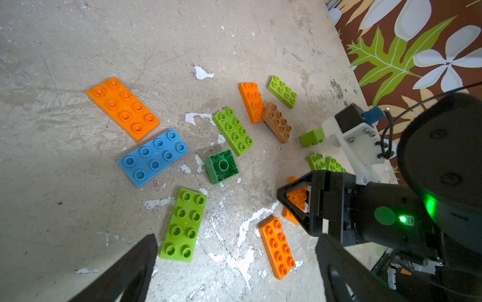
left/right shift for the orange brick at <278, 251>	53 mm to the right.
wrist-cam end effector alignment to the lego at <111, 96>	131 mm to the left; 55 mm up.
the lego at <111, 96> distance to camera	174 mm.
gripper advance to level with the orange brick at <278, 251>	80 mm.
the lime green brick at <179, 241> side relative to gripper (left/right)	Left.
remaining stroke from fingertips to the lime green brick at <179, 241>	49 mm.
